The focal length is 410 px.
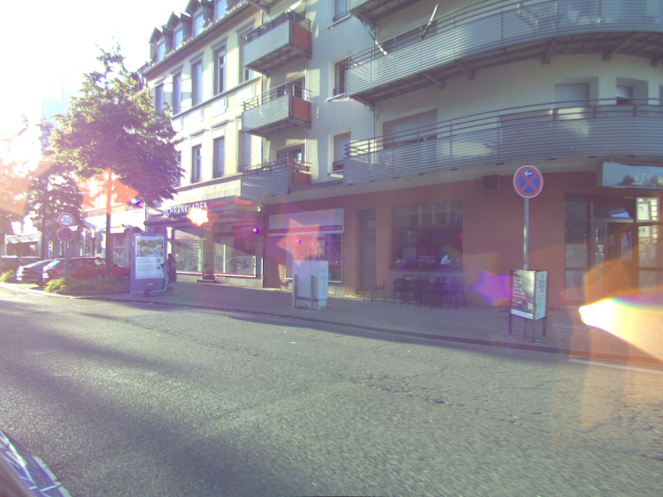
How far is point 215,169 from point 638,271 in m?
19.0

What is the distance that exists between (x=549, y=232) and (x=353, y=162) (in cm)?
618

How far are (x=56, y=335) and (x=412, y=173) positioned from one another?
933 centimetres

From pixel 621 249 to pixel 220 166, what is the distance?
59.7 ft

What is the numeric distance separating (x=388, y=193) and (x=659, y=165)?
7.46 meters

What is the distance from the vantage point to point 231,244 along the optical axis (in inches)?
860

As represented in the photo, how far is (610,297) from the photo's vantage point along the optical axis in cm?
1334

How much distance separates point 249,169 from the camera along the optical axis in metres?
20.2

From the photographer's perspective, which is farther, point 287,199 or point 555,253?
point 287,199

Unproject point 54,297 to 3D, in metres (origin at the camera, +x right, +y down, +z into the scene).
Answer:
(-11.36, 1.93, 17.28)

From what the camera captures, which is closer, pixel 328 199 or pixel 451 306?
pixel 451 306

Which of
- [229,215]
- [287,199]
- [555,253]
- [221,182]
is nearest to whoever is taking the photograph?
[555,253]

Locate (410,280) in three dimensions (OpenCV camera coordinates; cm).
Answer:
(244, 97, 1271)

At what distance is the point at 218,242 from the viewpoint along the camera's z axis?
21.7 metres

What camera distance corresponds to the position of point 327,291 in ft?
38.5

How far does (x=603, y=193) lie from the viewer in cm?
1121

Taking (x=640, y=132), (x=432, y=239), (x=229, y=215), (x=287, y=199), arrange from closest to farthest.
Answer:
(x=640, y=132)
(x=287, y=199)
(x=229, y=215)
(x=432, y=239)

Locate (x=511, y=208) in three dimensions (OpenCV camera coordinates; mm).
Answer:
(5039, -1094, 11396)

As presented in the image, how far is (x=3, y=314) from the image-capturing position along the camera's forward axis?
11.4m

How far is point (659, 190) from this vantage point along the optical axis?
11.7m

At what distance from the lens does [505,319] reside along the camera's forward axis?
9.42 meters

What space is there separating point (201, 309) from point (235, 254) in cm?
1163

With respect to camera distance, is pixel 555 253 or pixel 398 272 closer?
pixel 555 253
